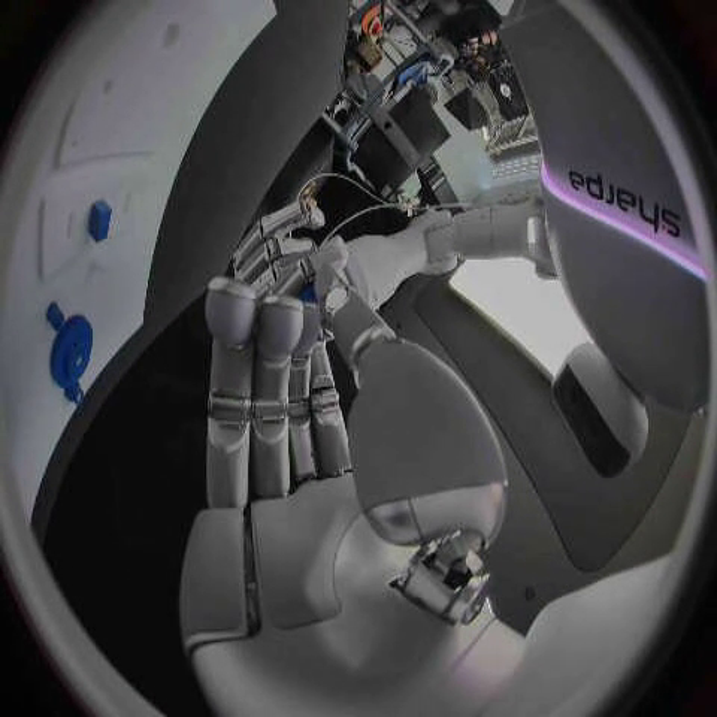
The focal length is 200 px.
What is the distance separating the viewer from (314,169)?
110.1 centimetres

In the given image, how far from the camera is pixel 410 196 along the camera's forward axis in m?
1.735

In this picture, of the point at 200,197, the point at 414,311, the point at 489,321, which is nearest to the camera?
the point at 200,197

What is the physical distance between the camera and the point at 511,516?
0.962 metres

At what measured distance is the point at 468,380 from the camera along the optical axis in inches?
62.53

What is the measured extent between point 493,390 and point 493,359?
23.2 cm

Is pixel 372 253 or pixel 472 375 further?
pixel 472 375

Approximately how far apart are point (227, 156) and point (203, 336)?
2.716ft

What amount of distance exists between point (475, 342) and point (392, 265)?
1731mm

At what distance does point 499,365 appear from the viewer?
142.5cm

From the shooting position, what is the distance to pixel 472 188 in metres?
2.123

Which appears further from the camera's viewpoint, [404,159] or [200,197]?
[404,159]

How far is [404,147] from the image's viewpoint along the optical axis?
81.6 centimetres

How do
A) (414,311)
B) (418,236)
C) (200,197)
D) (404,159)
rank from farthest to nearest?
1. (414,311)
2. (404,159)
3. (418,236)
4. (200,197)

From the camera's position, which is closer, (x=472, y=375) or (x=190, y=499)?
(x=190, y=499)

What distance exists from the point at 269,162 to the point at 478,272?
2.189 metres

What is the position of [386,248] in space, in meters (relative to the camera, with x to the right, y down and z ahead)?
(0.058, -0.153, 0.329)

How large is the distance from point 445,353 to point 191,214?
6.809ft

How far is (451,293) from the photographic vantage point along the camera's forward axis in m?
2.108

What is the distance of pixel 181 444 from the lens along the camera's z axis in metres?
0.517

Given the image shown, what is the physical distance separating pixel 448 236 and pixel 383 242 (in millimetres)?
146

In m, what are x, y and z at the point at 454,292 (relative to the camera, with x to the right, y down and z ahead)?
(1.121, -0.583, 2.007)

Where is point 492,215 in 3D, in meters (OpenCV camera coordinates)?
(0.262, -0.215, 0.289)
